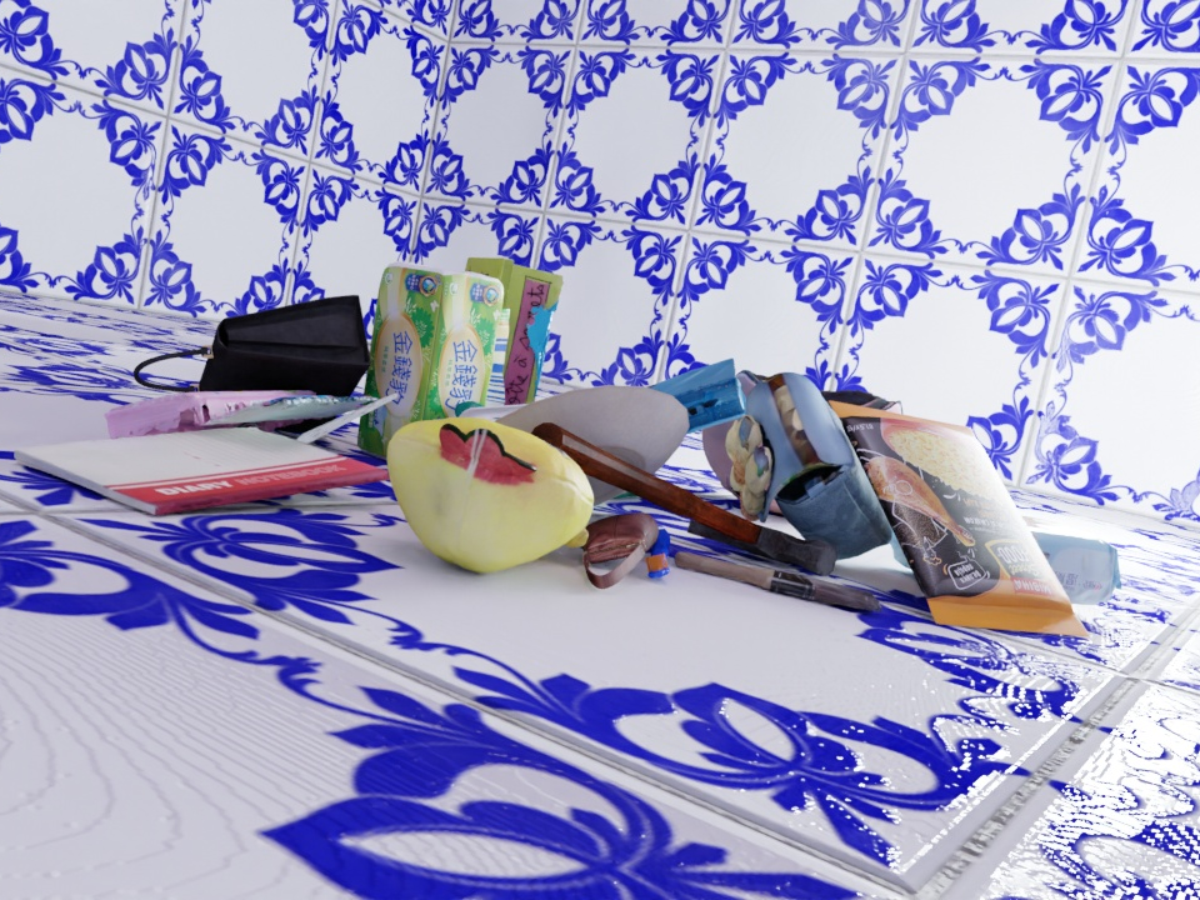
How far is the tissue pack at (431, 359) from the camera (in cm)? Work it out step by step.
Edge pixels: (385, 269), (384, 456)
True size across the line of sight ~ 18.5 cm
Apparent size = sqrt((385 - 384)**2 + (456 - 269)**2) = 187 px
Focal length ~ 1150 px
Depth = focal length * true size / apparent size = 1150 * 18.5 / 187 = 113.8 cm
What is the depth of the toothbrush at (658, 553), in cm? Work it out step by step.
Edge pixels: (660, 528), (657, 578)
True size across the line of sight ~ 3.8 cm
Apparent size = sqrt((660 - 657)**2 + (578 - 528)**2) = 50 px
Depth = focal length * true size / apparent size = 1150 * 3.8 / 50 = 87.4 cm
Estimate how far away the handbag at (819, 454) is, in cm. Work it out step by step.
Edge pixels: (758, 379), (842, 558)
True size across the line of sight ~ 17.2 cm
Apparent size = sqrt((842 - 758)**2 + (558 - 379)**2) = 198 px
Depth = focal length * true size / apparent size = 1150 * 17.2 / 198 = 99.9 cm
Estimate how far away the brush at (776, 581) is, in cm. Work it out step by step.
Edge pixels: (673, 556), (879, 604)
True size across the line of sight ~ 15.5 cm
Apparent size = sqrt((879 - 673)**2 + (604 - 556)**2) = 212 px
Depth = focal length * true size / apparent size = 1150 * 15.5 / 212 = 84.1 cm
